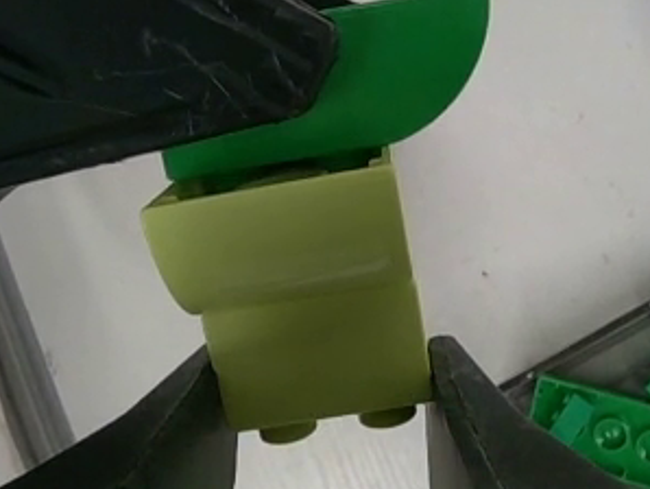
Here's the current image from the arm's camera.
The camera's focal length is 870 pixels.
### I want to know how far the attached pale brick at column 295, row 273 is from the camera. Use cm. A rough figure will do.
I'd say 12 centimeters.

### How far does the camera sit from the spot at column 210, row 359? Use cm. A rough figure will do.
About 13 centimeters.

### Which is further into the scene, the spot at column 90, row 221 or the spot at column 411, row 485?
It's the spot at column 90, row 221.

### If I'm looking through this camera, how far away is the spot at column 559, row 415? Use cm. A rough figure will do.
Its depth is about 32 centimeters.

